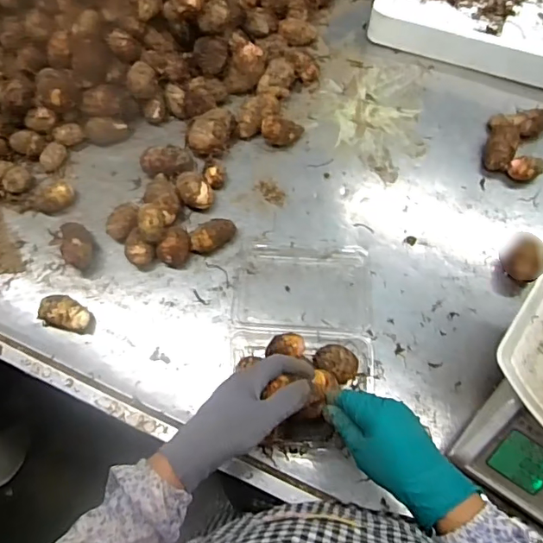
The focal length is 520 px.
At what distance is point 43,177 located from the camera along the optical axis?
0.772 meters

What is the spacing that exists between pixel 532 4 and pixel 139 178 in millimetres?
694

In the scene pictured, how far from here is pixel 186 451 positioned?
1.541 ft

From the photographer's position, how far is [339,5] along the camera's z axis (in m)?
0.903

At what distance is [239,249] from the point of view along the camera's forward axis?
725 millimetres

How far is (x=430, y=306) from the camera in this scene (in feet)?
2.250

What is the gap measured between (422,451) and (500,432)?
0.509ft

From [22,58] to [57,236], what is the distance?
0.950 ft

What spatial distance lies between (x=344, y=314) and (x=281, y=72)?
38.8cm

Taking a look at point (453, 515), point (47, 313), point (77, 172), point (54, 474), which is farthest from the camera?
point (54, 474)

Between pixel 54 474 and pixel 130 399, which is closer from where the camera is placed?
pixel 130 399

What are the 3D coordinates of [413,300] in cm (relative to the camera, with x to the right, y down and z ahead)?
(18.6, 3.9, 68.7)

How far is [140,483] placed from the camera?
0.428 meters

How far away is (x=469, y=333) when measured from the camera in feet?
2.210

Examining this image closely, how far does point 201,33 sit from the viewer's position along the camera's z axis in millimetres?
764

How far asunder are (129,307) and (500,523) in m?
0.492

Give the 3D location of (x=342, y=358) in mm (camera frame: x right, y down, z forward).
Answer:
(83, 102, 613)

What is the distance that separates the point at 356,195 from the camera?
2.477 ft

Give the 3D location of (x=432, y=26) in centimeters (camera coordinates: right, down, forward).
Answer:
(24.8, -37.9, 81.2)

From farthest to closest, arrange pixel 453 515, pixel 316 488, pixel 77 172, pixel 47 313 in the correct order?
pixel 77 172 → pixel 47 313 → pixel 316 488 → pixel 453 515

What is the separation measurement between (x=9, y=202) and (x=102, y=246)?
0.156 meters

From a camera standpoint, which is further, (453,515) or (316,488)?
(316,488)

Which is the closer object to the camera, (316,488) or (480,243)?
(316,488)
